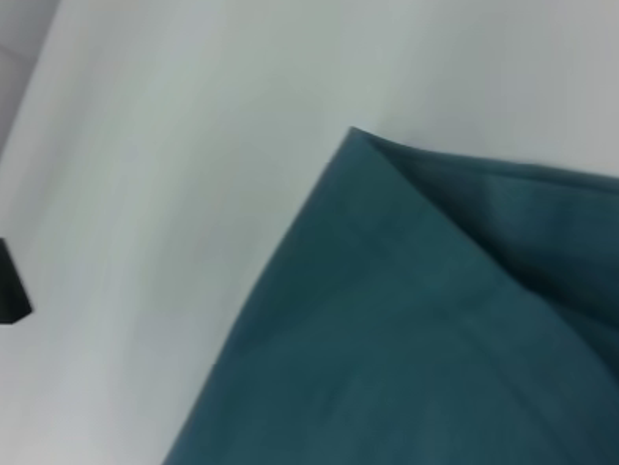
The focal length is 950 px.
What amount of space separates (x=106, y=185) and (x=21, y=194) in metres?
0.144

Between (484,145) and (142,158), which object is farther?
(142,158)

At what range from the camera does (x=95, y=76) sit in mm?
618

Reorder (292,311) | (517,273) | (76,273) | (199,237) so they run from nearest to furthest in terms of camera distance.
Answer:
1. (517,273)
2. (292,311)
3. (199,237)
4. (76,273)

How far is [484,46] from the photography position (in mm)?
325

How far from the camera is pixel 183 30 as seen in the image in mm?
527

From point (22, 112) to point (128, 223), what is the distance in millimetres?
267

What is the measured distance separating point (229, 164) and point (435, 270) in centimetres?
17.2

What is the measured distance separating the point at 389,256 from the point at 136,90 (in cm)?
29.5

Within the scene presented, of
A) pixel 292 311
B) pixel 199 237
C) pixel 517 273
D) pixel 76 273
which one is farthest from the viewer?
pixel 76 273

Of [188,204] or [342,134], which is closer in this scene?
[342,134]

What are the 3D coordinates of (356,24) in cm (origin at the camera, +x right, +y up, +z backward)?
(1.9, 8.4, -39.0)

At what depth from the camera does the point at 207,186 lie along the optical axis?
0.444 metres

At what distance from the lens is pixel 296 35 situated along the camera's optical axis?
1.395ft

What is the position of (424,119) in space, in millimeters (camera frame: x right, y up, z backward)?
(40, 39, -335)

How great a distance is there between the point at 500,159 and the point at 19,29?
0.593 m

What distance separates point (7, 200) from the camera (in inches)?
26.86

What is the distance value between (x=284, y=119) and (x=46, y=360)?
22.0cm

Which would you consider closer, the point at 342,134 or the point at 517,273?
the point at 517,273

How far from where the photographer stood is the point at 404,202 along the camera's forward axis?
0.309 metres

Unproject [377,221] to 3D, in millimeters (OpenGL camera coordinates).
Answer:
(22, 4, -315)

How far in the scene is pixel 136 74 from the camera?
22.09 inches

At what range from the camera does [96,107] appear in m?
0.596
